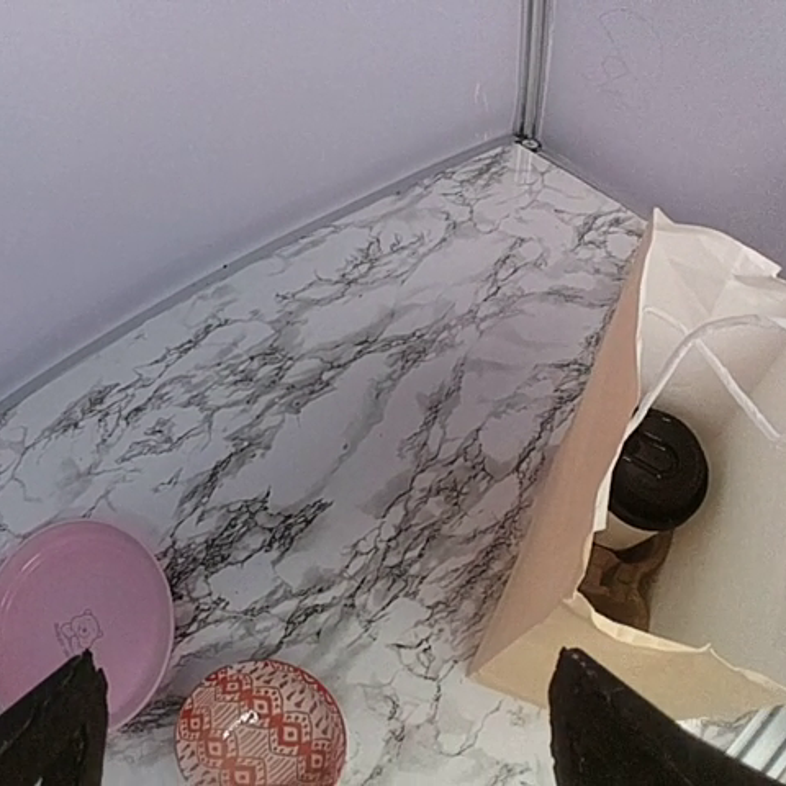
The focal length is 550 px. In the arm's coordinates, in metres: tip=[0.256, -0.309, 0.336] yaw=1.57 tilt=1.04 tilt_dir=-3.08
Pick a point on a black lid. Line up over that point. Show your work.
Black lid: at (659, 490)
Where the gripper would land: (378, 727)
Gap right in the image ~ 0.189 m
Gap up in the image ~ 0.116 m
Image right, in the arm's axes = (cos(yaw), sin(yaw)) = (cos(1.57), sin(1.57)) = (0.001, 1.000)
Image up, in the arm's axes = (-sin(yaw), cos(yaw)) = (-1.000, 0.001)
Move = gap right * image right + gap up * image up = 0.189 * (0.001, 1.000) + 0.116 * (-1.000, 0.001) = (-0.116, 0.189) m
Target = tip + move = (0.256, -0.309) + (-0.116, 0.189) = (0.140, -0.120) m
Length of the move = sqrt((-0.116)**2 + 0.189**2) = 0.222 m
Lined up to begin with (within 0.02 m)? 0.222 >= 0.02, so no
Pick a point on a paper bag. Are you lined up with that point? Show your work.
Paper bag: at (727, 344)
Where the gripper would land: (378, 727)
Gap right in the image ~ 0.232 m
Gap up in the image ~ 0.173 m
Image right, in the arm's axes = (cos(yaw), sin(yaw)) = (cos(1.57), sin(1.57)) = (0.001, 1.000)
Image up, in the arm's axes = (-sin(yaw), cos(yaw)) = (-1.000, 0.001)
Move = gap right * image right + gap up * image up = 0.232 * (0.001, 1.000) + 0.173 * (-1.000, 0.001) = (-0.173, 0.232) m
Target = tip + move = (0.256, -0.309) + (-0.173, 0.232) = (0.083, -0.077) m
Length of the move = sqrt((-0.173)**2 + 0.232**2) = 0.289 m
Lined up (within 0.02 m)? 0.289 >= 0.02, so no
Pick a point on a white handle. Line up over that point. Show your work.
White handle: at (754, 320)
Where the gripper would land: (378, 727)
Gap right in the image ~ 0.228 m
Gap up in the image ~ 0.162 m
Image right, in the arm's axes = (cos(yaw), sin(yaw)) = (cos(1.57), sin(1.57)) = (0.001, 1.000)
Image up, in the arm's axes = (-sin(yaw), cos(yaw)) = (-1.000, 0.001)
Move = gap right * image right + gap up * image up = 0.228 * (0.001, 1.000) + 0.162 * (-1.000, 0.001) = (-0.162, 0.228) m
Target = tip + move = (0.256, -0.309) + (-0.162, 0.228) = (0.094, -0.081) m
Length of the move = sqrt((-0.162)**2 + 0.228**2) = 0.280 m
Lined up to begin with (within 0.02 m)? 0.280 >= 0.02, so no
